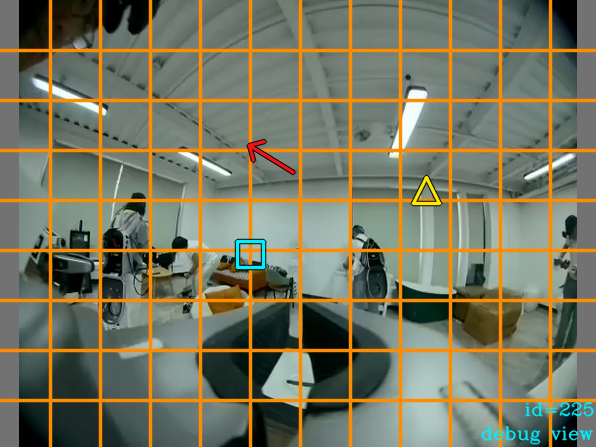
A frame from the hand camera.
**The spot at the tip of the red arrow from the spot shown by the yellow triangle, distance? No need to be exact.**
376 centimetres.

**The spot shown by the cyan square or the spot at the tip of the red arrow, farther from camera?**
The spot shown by the cyan square.

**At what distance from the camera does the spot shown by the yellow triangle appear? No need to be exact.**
260 centimetres.

